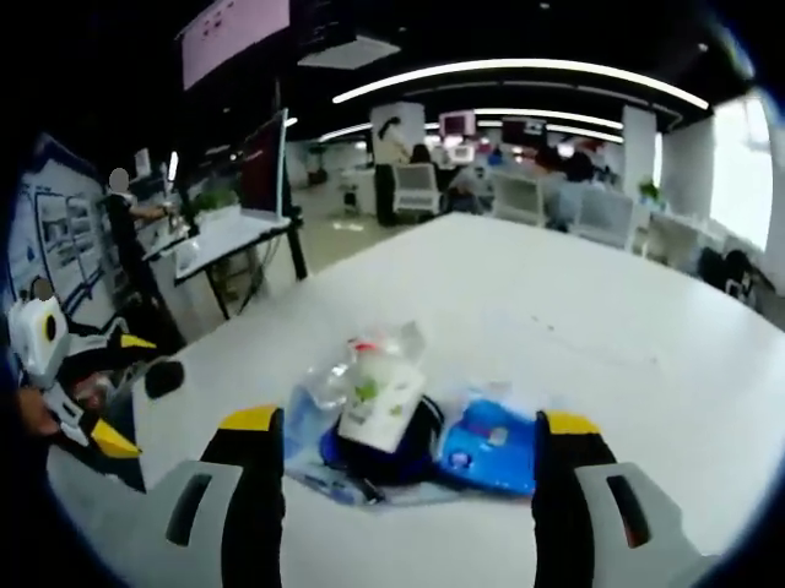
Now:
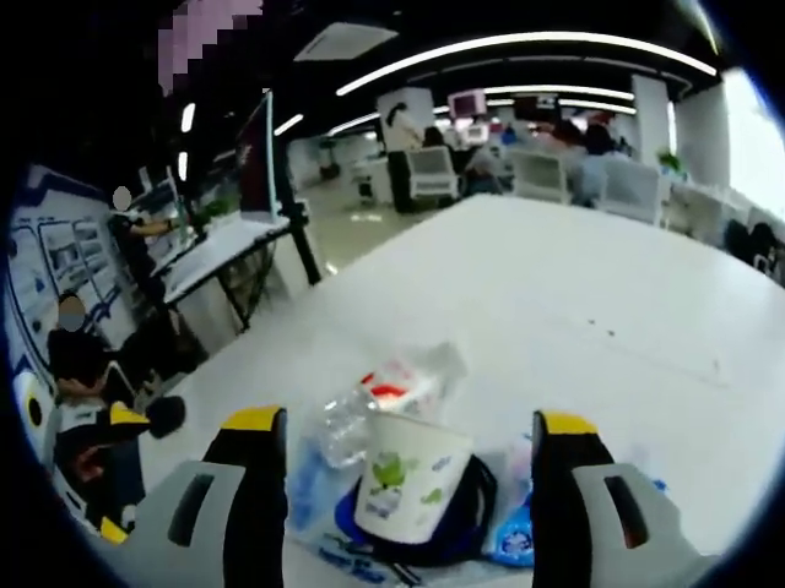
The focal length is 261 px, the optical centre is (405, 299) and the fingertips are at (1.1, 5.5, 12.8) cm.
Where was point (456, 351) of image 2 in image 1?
[422, 336]
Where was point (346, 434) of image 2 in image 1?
[330, 384]
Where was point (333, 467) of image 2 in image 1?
[317, 407]
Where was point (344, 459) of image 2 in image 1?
[326, 402]
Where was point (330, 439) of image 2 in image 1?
[317, 387]
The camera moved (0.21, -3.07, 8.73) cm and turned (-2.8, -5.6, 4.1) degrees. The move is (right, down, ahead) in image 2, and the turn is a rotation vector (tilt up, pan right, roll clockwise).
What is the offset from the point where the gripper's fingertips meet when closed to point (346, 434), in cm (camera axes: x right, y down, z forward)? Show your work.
Same point in image 1: (330, 384)
Lens distortion: too large to triangulate
Estimated depth ≈ 21.6 cm
Right of the camera ≈ -5.5 cm
Down from the camera ≈ 12.6 cm
From the fingertips = (right, down, depth) − fingertips = (-5.5, 12.6, 21.6) − (1.1, 5.5, 12.8) = (-6.6, 7.1, 8.8) cm
Between the fingers? no
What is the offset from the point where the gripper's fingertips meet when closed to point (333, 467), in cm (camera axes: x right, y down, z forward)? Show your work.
Same point in image 1: (317, 407)
Lens distortion: too large to triangulate
Estimated depth ≈ 19.4 cm
Right of the camera ≈ -6.5 cm
Down from the camera ≈ 15.3 cm
From the fingertips = (right, down, depth) − fingertips = (-6.5, 15.3, 19.4) − (1.1, 5.5, 12.8) = (-7.6, 9.8, 6.6) cm
Between the fingers? no
